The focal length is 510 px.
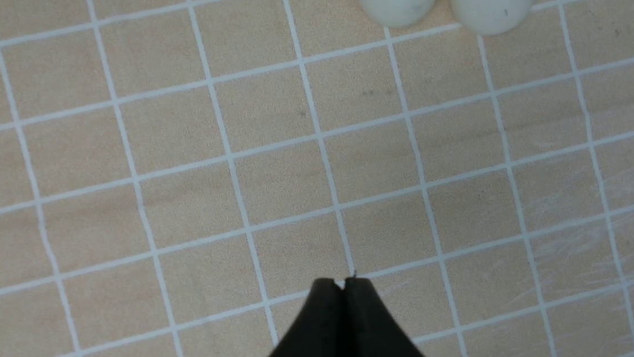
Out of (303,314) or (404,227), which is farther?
(404,227)

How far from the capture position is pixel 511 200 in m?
0.27

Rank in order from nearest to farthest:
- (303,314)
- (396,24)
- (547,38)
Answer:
1. (303,314)
2. (396,24)
3. (547,38)

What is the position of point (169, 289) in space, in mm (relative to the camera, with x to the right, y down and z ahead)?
(-75, 56, 259)

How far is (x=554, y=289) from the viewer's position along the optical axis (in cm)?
27.5

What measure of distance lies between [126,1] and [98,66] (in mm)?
35

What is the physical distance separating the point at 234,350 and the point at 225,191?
82 mm

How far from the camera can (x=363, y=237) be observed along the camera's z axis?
267mm

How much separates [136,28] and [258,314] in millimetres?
158

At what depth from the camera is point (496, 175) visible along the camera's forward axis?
10.77 inches

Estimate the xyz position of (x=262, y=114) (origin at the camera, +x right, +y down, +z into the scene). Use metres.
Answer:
(-0.028, -0.033, 0.265)

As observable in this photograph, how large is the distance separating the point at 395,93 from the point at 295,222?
0.09 meters

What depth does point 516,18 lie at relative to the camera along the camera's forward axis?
0.803 feet

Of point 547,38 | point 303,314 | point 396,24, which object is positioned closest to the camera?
point 303,314

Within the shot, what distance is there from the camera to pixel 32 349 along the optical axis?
0.831 feet

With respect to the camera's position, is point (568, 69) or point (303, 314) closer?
point (303, 314)

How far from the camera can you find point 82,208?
257mm

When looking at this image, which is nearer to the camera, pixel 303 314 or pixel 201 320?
pixel 303 314

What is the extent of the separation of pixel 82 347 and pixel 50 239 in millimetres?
56

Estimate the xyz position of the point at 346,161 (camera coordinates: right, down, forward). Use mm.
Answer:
(15, -9, 268)

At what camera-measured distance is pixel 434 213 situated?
271 mm

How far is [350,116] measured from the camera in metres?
0.27

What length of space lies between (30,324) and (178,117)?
125 mm
